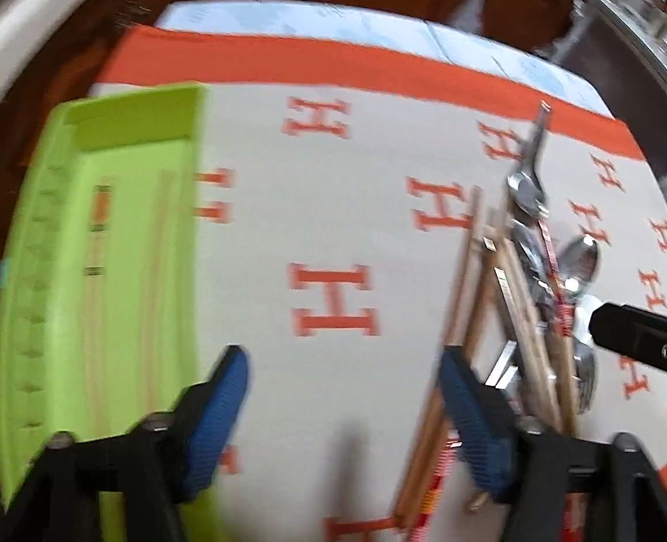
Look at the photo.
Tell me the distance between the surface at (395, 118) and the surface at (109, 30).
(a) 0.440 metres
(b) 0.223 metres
a

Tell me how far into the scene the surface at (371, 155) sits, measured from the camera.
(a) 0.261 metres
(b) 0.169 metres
a

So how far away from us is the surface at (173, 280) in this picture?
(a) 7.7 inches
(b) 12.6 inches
a

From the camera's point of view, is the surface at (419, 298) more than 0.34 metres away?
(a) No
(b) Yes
a

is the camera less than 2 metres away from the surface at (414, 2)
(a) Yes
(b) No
a

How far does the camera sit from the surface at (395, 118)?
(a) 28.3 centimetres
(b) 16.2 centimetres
a

